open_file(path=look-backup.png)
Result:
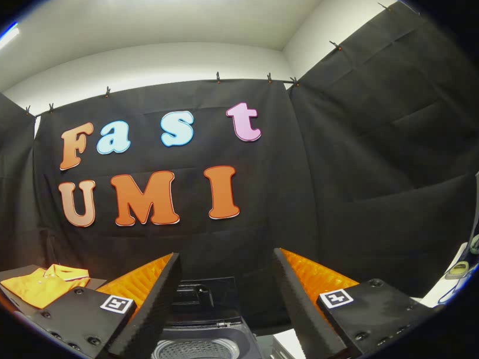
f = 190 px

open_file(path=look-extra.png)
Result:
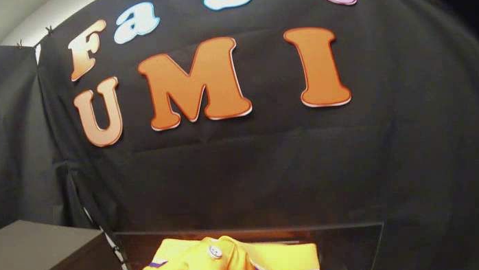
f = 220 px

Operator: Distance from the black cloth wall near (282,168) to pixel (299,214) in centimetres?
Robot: Approx. 20.9 cm.
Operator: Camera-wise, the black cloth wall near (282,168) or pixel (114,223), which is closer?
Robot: The black cloth wall near (282,168).
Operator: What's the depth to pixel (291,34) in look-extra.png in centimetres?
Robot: Approx. 68.2 cm.
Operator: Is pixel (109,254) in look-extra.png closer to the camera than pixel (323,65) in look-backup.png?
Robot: Yes.
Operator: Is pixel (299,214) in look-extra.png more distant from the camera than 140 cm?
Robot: No.
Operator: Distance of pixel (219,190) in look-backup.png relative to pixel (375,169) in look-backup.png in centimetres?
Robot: Approx. 86.2 cm.
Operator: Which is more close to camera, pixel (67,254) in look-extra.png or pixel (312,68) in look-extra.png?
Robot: Pixel (67,254) in look-extra.png.
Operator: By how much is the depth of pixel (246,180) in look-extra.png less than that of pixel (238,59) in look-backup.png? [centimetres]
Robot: 101.5 cm.
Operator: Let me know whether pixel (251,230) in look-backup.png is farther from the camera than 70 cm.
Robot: Yes.
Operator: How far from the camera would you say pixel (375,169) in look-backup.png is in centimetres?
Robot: Approx. 78.4 cm.
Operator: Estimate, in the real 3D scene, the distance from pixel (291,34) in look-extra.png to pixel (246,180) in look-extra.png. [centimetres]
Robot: Approx. 62.4 cm.
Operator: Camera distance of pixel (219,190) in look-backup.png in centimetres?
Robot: Approx. 104.7 cm.
